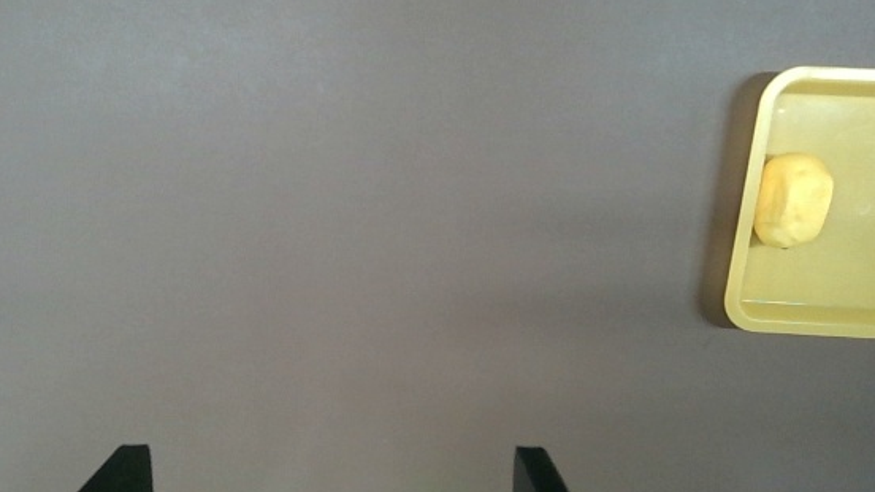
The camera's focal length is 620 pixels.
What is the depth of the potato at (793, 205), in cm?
57.4
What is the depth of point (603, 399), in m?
0.658
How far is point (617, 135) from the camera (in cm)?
59.9
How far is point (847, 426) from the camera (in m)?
0.649
